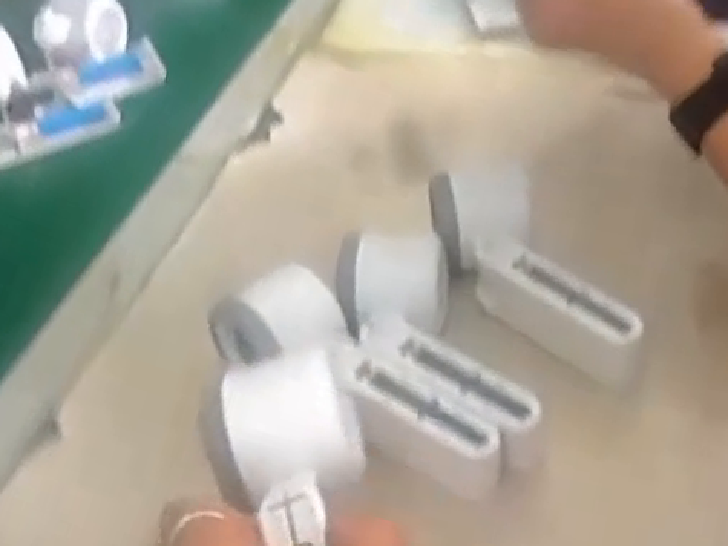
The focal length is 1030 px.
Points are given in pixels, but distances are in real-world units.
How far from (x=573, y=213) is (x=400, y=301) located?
16.1 cm

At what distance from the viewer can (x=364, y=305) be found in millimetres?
527

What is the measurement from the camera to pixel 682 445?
0.509 meters

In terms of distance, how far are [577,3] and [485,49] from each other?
0.828 ft

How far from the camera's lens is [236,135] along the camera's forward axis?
72.9 cm

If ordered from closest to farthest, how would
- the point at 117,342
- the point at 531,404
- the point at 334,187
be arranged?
the point at 531,404
the point at 117,342
the point at 334,187

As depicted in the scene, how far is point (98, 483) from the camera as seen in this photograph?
1.703 ft

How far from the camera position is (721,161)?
20.87 inches

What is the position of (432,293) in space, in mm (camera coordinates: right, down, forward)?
(36, 11, 536)

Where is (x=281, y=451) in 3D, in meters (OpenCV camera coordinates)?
(-0.032, 0.069, 0.397)

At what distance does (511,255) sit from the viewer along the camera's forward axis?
1.779 feet

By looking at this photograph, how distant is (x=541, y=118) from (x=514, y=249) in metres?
0.200

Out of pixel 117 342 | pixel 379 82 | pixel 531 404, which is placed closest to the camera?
pixel 531 404

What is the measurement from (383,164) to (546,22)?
18.7 cm

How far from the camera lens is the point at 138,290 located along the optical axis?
61.4 centimetres

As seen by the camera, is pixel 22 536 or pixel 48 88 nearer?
pixel 22 536

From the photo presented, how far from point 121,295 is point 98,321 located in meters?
0.021

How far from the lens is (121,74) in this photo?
0.802 metres

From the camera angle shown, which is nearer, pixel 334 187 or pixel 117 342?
pixel 117 342

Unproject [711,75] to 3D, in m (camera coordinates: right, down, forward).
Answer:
(0.173, -0.098, 0.513)

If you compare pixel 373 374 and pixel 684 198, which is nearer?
pixel 373 374

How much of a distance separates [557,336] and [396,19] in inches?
14.05

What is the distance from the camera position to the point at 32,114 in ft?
2.530
